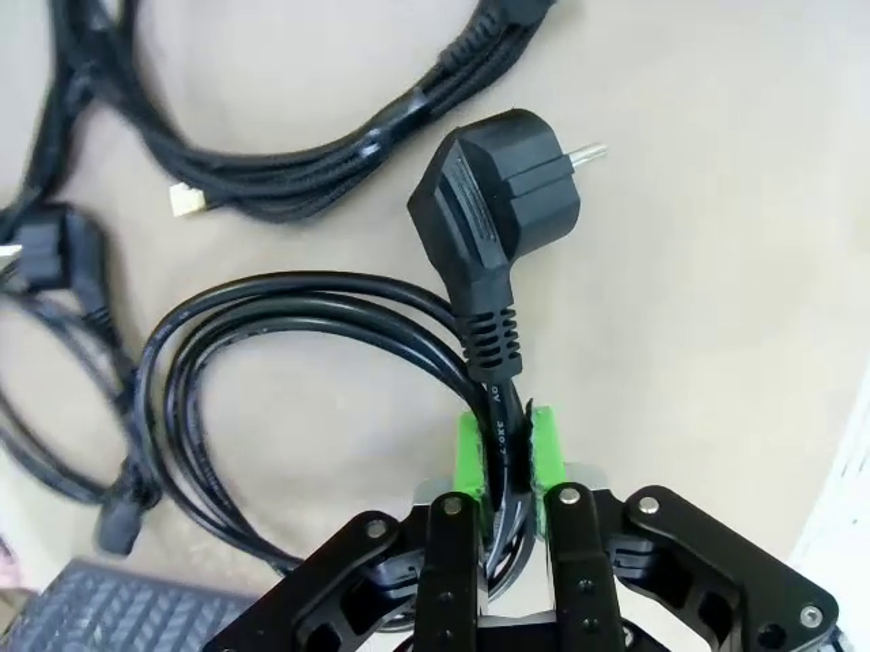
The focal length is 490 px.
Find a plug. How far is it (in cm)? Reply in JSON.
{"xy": [496, 196], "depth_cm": 11.4}
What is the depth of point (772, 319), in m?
0.177
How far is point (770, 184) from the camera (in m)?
0.155
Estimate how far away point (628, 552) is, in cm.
9.7
